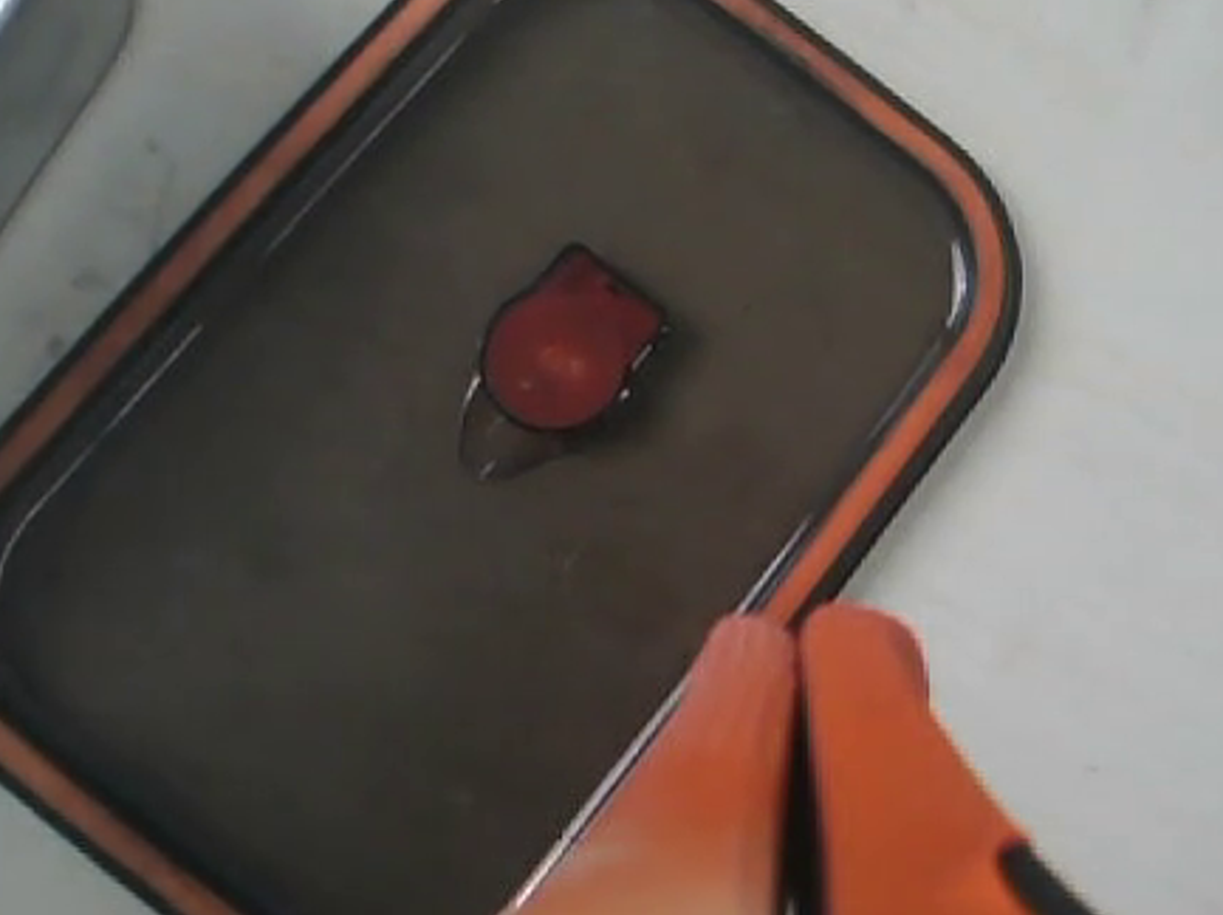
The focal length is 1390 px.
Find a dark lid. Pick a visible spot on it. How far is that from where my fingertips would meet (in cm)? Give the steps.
Where the fingertips would meet: pixel (806, 719), depth ≈ 12.0 cm
Dark lid: pixel (283, 662), depth ≈ 29.1 cm
Ahead = object depth - fingertip depth = 29.1 - 12.0 = 17.1 cm
Right of the fingertips ≈ -10.9 cm
Down from the fingertips ≈ 3.3 cm
Straight-line distance = √(ahead² + right² + down²) = √(17.1² + (-10.9)² + 3.3²) = 20.5 cm
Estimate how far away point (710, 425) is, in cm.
30.6
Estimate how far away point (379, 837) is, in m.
0.286
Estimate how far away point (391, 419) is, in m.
0.301
